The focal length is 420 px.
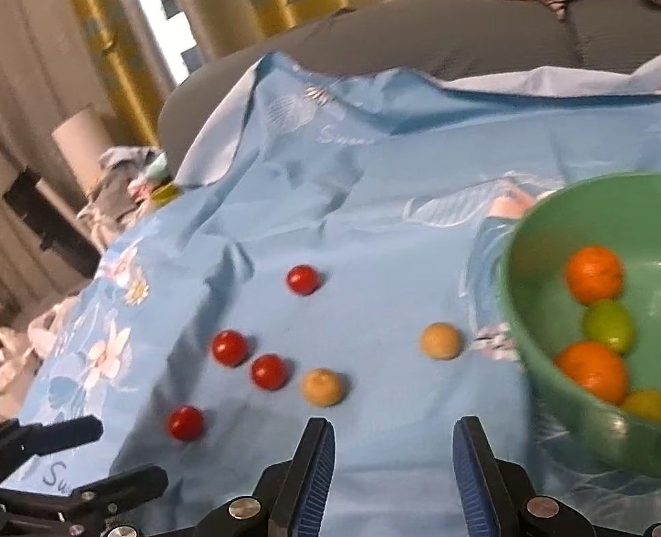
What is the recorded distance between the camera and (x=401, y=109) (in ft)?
1.925

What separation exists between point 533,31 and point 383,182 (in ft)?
1.141

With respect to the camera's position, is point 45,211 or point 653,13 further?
point 45,211

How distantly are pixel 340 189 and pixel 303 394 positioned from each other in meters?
0.273

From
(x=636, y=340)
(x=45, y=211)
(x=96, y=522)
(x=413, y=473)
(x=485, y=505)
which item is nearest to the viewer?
(x=485, y=505)

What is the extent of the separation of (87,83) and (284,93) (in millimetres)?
973

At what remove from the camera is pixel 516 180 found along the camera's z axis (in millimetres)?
391

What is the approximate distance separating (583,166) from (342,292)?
0.285m

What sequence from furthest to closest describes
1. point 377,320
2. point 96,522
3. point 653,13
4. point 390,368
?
point 653,13, point 377,320, point 390,368, point 96,522

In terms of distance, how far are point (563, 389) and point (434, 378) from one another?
4.82 inches

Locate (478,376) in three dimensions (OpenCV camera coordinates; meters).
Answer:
(0.084, 0.061, 0.225)

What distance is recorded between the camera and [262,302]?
403 mm

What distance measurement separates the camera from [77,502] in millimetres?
138

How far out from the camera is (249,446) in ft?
0.899

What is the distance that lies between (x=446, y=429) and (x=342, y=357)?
0.107 m

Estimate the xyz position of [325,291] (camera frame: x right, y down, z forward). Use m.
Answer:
(-0.004, 0.021, 0.380)

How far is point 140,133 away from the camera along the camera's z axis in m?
1.233

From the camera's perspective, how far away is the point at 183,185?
78.7cm

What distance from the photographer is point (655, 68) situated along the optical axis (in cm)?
39.5

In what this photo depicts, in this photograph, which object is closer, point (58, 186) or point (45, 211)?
point (45, 211)

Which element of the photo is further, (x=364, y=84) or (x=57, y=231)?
(x=57, y=231)

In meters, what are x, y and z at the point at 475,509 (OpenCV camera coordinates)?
(0.030, 0.052, 0.077)

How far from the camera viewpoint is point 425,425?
0.235 m
